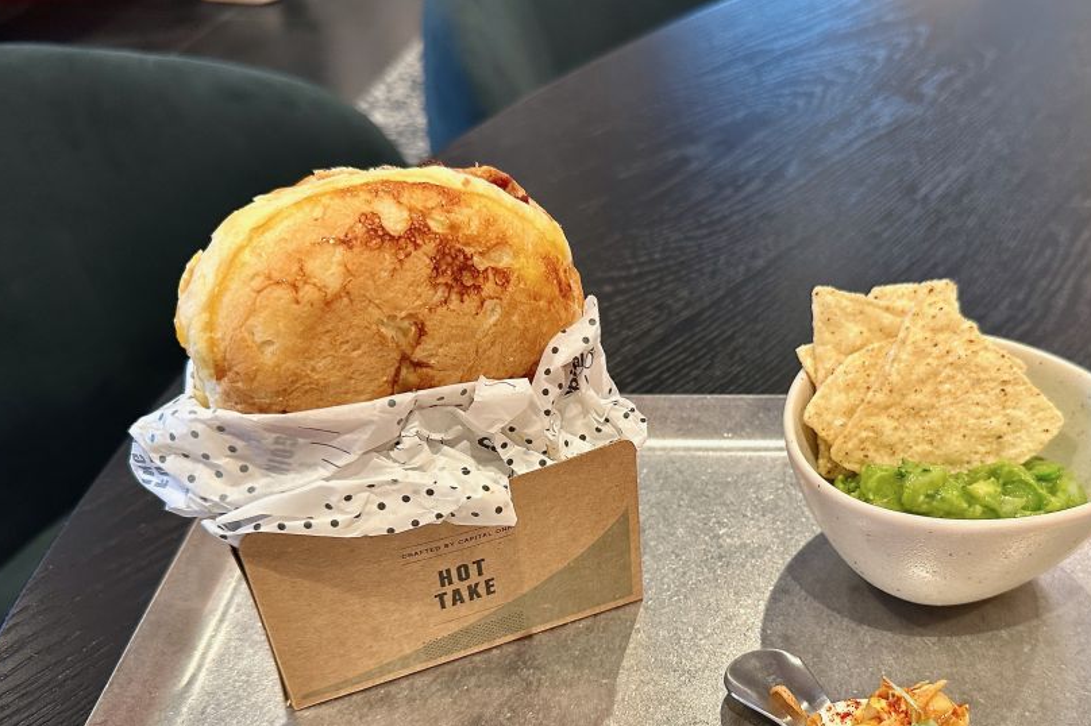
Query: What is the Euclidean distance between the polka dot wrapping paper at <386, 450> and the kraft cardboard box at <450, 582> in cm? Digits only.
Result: 4.9
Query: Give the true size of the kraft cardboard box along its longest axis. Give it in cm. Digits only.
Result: 10.5
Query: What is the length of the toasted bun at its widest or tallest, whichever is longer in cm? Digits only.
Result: 9.7
